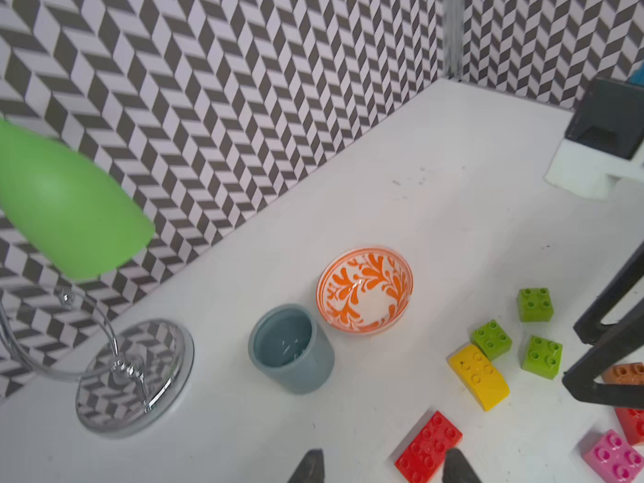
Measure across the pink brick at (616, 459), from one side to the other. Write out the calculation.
Actual span ~ 3.5 cm
Edges: (600, 475), (630, 446)
Span in the image = sqrt((630 - 600)**2 + (475 - 446)**2) = 42 px
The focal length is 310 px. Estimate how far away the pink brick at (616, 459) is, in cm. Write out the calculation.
Depth = focal length * actual span / span in the image = 310 * 3.5 / 42 = 25.8 cm
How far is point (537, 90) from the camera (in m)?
0.667
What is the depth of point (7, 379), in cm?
45.0
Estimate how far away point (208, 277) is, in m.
0.504
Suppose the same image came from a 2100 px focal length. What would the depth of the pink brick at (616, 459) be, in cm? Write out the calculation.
Depth = focal length * actual span / span in the image = 2100 * 3.5 / 42 = 175.0 cm
